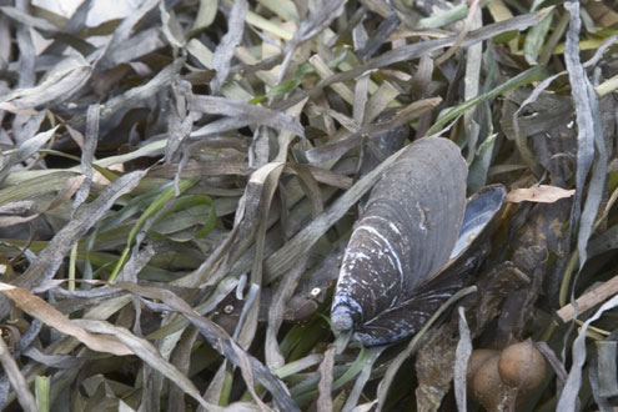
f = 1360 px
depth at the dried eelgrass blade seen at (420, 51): 43.8 cm
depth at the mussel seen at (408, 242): 37.6 cm
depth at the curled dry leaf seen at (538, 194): 39.0 cm
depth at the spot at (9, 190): 41.2 cm
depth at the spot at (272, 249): 40.9 cm
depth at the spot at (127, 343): 36.8 cm
